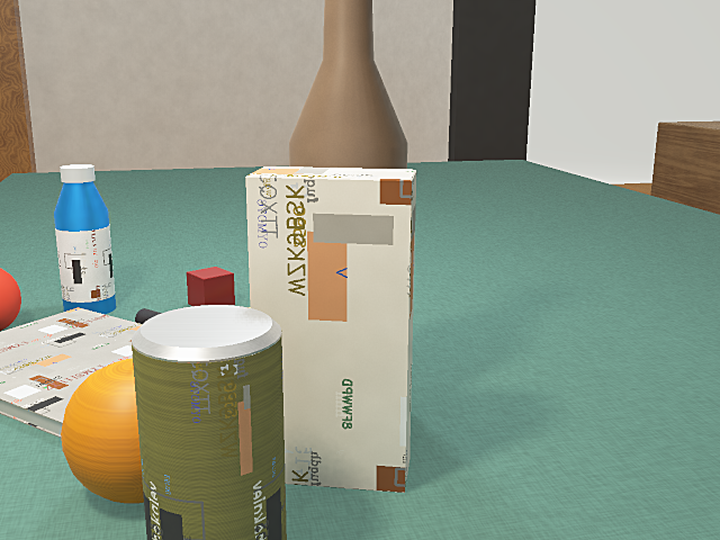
**Is the box at pixel (x=339, y=316) more in the foreground than the block at pixel (x=210, y=287)? Yes or no?**
Yes.

**Is it point (x=455, y=158) or point (x=397, y=354) that's closer to the camera? Reply in plain English.**
That's point (x=397, y=354).

**For this image, determine the depth of the bottle at pixel (x=83, y=243). No need to be exact. Reply in plain English.**
I'd estimate 71 cm.

**I want the one farther from the camera, point (x=401, y=236) or point (x=366, y=101). Reply in plain English.**
I think point (x=366, y=101).

